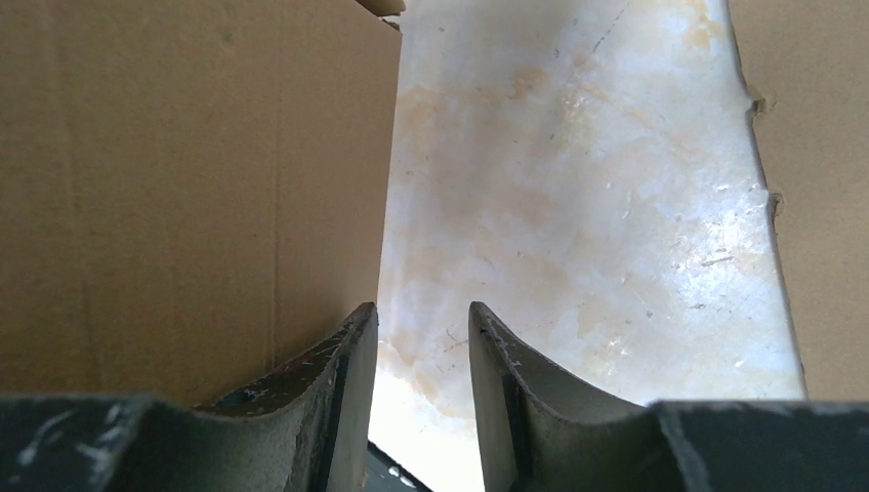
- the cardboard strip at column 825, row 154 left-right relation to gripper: Right.
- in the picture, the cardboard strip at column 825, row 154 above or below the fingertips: Above.
